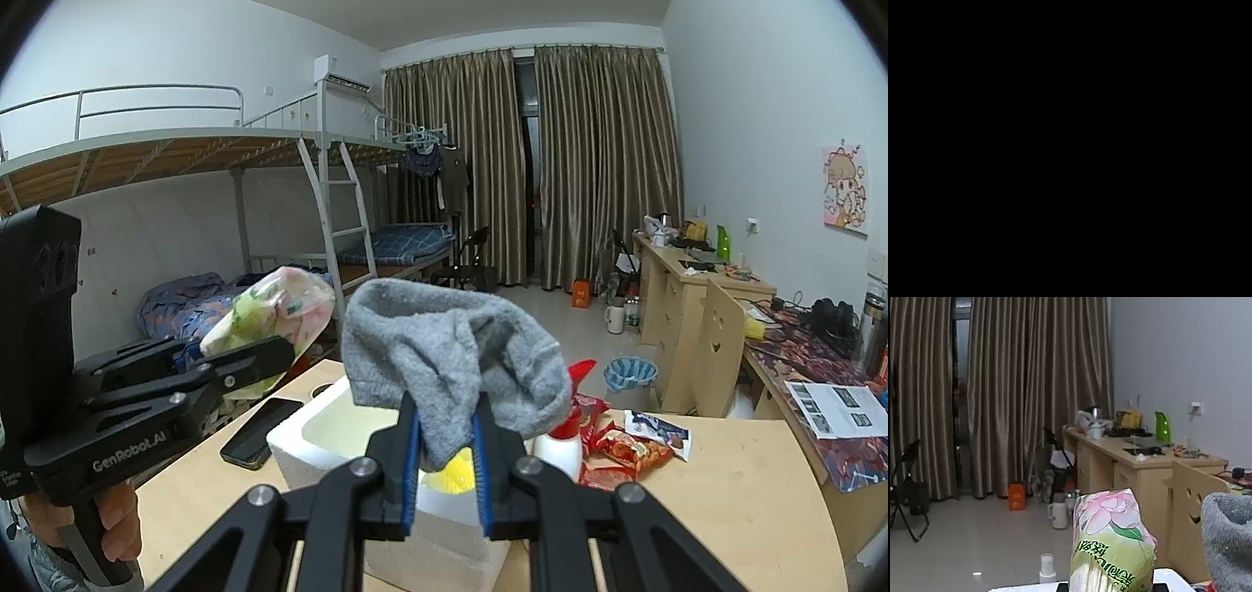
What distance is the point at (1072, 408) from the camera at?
The depth of the point at (1072, 408) is 359 cm.

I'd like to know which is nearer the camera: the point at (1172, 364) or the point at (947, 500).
Looking at the point at (1172, 364) and the point at (947, 500), the camera sits closer to the point at (1172, 364).

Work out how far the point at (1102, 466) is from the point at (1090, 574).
Taking depth into account, the point at (1102, 466) and the point at (1090, 574) are 226 cm apart.

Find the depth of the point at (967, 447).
The estimated depth of the point at (967, 447) from the camera is 358 cm.

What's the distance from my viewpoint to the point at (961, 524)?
The range from the camera to the point at (961, 524) is 279 cm.

